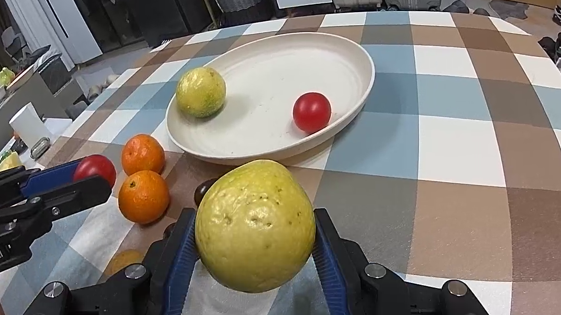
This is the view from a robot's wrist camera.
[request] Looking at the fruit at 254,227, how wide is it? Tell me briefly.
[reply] Looks like 4.7 centimetres.
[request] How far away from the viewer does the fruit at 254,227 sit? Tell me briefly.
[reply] Looks like 9.4 centimetres.
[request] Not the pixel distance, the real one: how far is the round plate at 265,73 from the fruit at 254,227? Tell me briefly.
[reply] Roughly 26.2 centimetres in a straight line.
